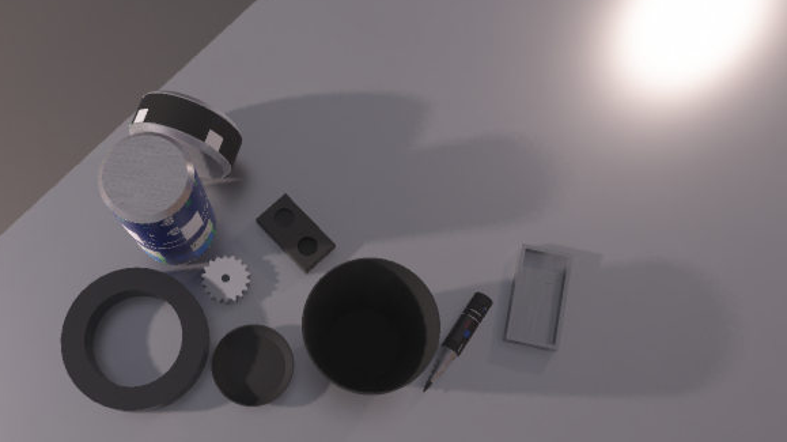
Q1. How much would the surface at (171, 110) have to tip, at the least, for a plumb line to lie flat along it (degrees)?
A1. 84 degrees

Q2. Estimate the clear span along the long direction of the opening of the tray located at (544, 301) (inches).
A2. 2.9in

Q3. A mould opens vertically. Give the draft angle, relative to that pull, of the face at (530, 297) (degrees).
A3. 90 degrees

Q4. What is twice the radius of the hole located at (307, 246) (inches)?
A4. 0.7in

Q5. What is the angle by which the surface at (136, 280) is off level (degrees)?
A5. 0 degrees

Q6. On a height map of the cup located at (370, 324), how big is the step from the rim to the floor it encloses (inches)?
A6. 3.7in

